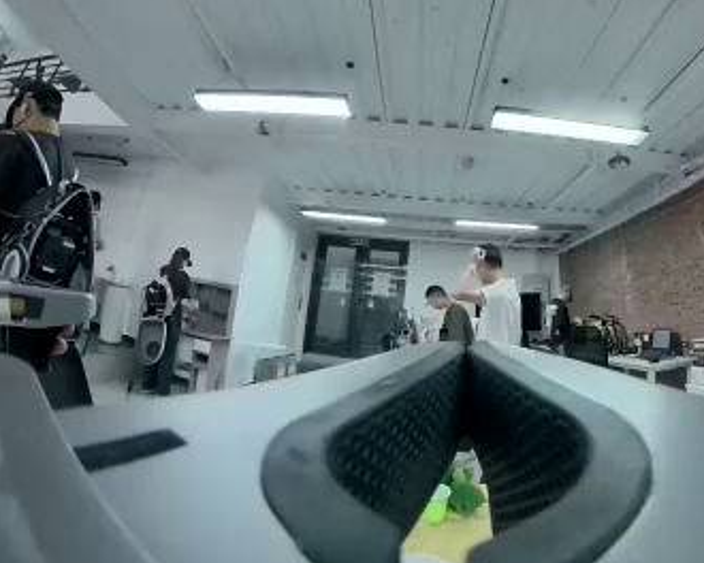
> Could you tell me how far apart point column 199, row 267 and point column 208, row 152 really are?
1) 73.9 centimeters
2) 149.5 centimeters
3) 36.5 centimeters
2
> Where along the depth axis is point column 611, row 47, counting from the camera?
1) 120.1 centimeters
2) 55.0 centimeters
1
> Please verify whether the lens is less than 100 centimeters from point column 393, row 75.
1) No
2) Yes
1
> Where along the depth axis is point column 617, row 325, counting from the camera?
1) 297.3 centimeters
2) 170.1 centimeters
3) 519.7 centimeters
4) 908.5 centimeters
1
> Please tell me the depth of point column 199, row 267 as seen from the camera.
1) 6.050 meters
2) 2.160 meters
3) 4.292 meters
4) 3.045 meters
3
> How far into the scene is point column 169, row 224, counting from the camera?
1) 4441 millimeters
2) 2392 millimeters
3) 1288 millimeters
1
